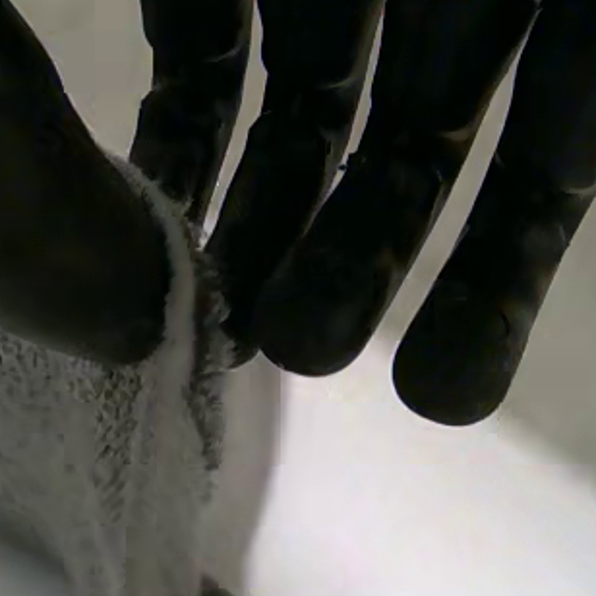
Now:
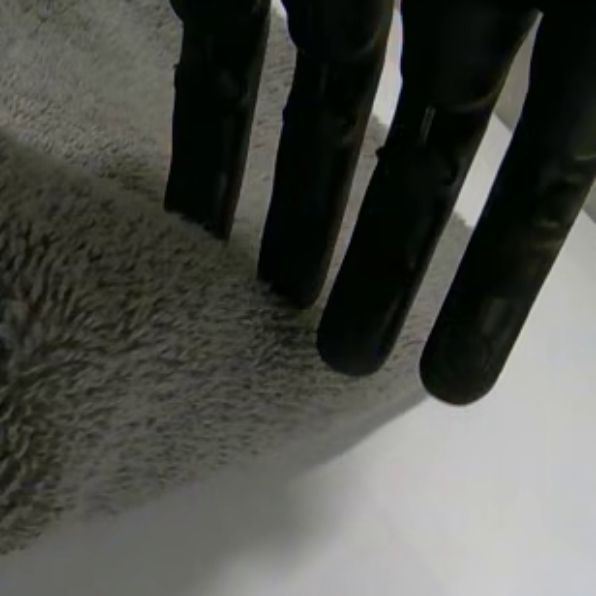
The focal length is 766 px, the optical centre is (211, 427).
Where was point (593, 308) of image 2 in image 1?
[366, 424]
